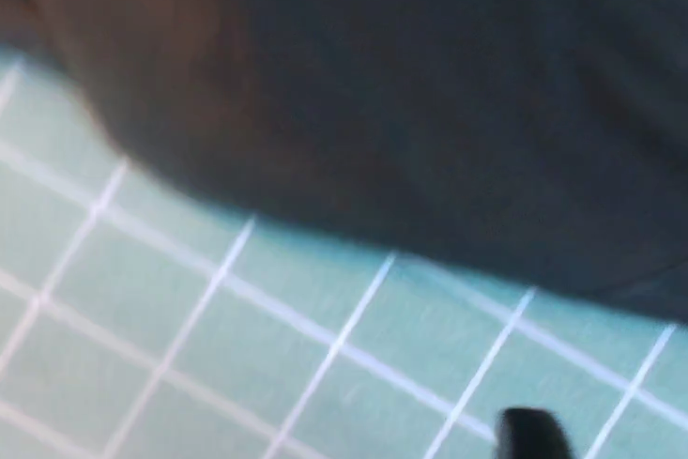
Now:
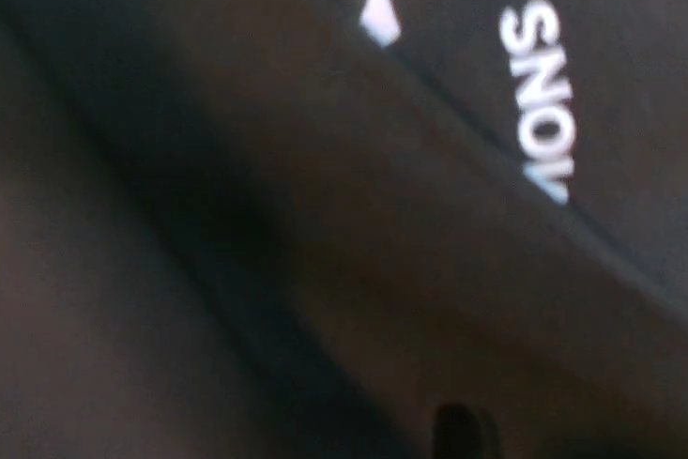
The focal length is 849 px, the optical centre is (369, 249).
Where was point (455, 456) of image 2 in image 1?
on the gripper
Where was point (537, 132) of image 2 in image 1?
out of view
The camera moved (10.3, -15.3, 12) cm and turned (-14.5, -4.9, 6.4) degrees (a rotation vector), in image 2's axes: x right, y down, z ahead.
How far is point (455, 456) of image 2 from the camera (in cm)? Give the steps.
Same point in image 1: it moves with the camera, so can't triangulate
Depth by eye ≈ 9.7 cm
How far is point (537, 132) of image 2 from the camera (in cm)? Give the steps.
Same point in image 1: out of view, so can't triangulate
Depth by eye ≈ 13.2 cm
